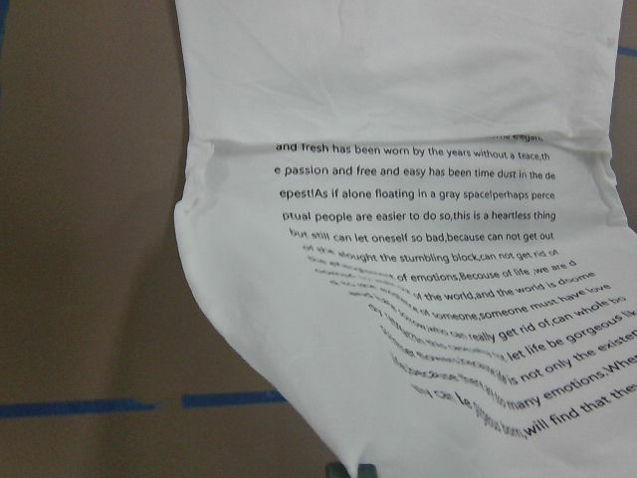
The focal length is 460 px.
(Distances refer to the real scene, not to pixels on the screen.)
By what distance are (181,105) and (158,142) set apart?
0.036 m

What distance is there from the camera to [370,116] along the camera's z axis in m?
0.401

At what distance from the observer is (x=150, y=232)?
367 millimetres

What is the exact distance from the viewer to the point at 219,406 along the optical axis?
378mm

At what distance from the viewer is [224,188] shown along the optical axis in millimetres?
378

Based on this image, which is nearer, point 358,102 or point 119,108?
point 119,108

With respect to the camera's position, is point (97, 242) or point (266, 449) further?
point (266, 449)

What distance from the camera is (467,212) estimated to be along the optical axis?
0.417 metres

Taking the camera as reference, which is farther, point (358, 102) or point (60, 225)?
point (358, 102)

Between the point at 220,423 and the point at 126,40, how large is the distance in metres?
0.319

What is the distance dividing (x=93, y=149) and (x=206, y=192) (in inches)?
3.62

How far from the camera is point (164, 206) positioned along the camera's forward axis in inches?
14.57

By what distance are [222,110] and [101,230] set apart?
13.5cm

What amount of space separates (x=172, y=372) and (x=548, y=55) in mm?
452

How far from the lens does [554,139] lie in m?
0.451

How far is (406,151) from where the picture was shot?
1.333 feet

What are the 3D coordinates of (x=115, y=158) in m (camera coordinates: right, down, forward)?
(-0.160, -0.065, 0.364)

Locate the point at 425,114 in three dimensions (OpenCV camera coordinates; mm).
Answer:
(95, -114, 413)

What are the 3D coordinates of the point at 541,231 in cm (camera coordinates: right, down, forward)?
(21.2, -1.0, 43.9)

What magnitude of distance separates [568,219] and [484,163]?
0.353 ft

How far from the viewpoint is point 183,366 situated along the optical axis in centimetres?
37.2
